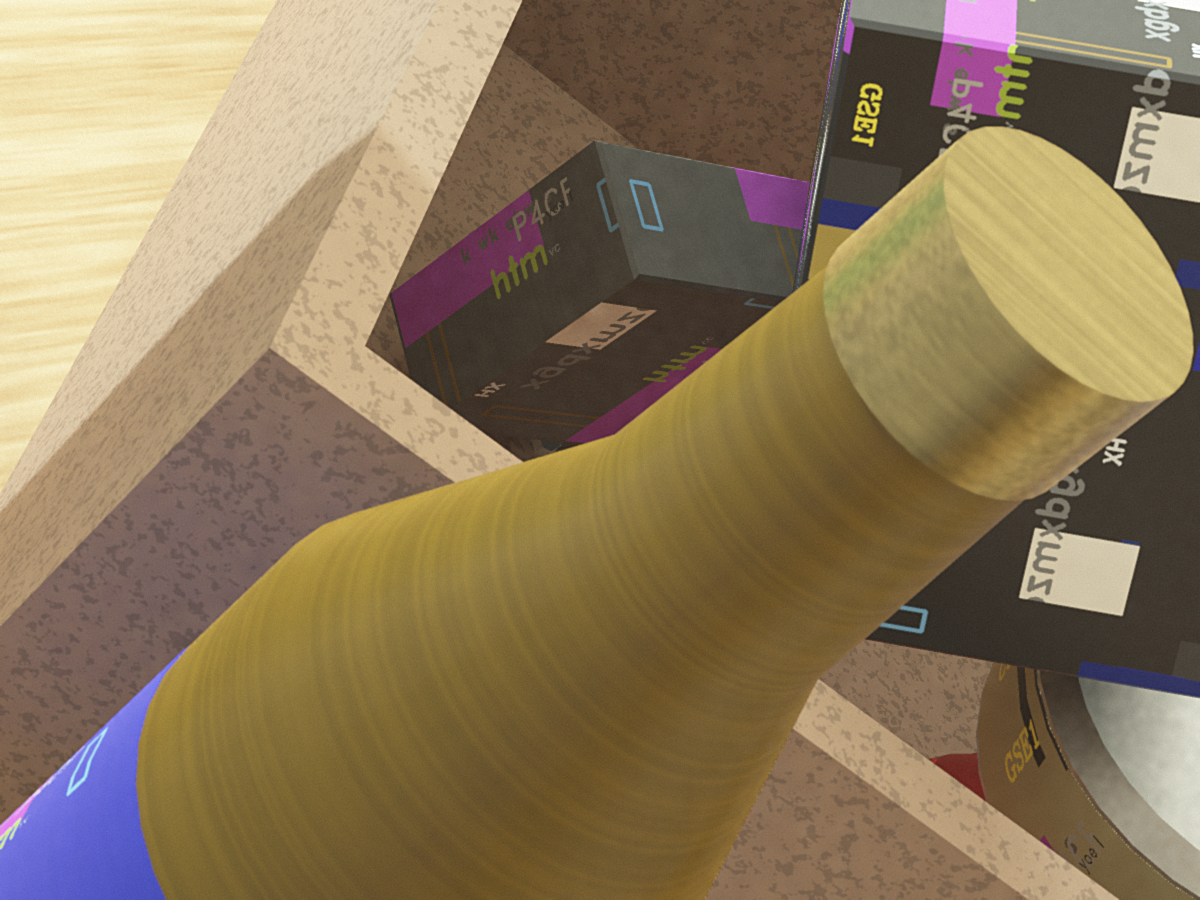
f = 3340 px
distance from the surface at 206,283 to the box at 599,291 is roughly 9 cm
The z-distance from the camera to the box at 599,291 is 54 cm.
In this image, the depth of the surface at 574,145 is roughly 67 cm.
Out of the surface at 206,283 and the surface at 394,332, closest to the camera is the surface at 206,283.
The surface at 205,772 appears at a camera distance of 35 cm.
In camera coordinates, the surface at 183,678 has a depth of 36 cm.
